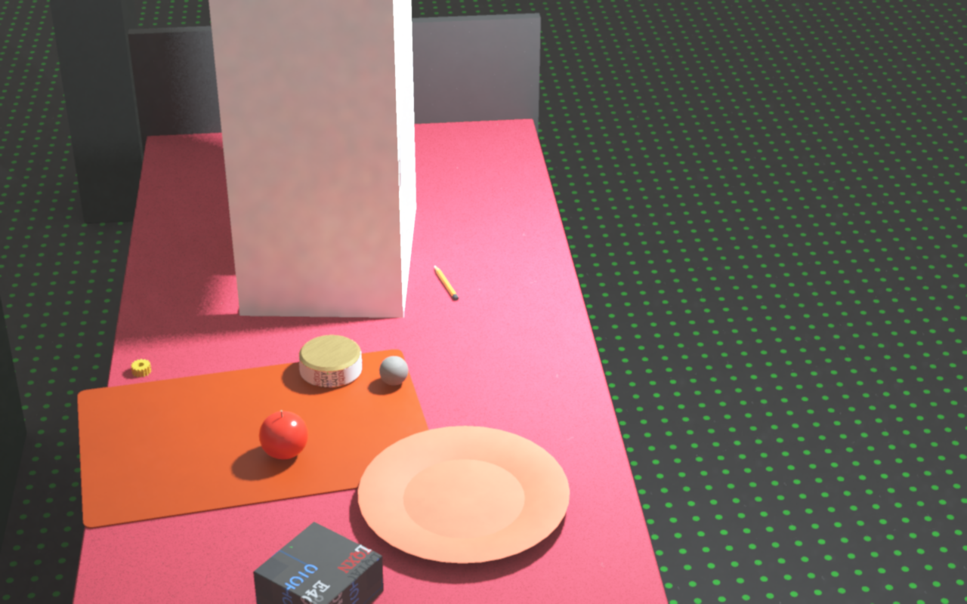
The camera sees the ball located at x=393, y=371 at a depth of 2.2 metres.
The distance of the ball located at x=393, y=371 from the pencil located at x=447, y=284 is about 0.3 metres.
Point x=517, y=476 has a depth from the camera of 2.0 metres.
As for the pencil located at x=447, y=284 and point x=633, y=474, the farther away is point x=633, y=474.
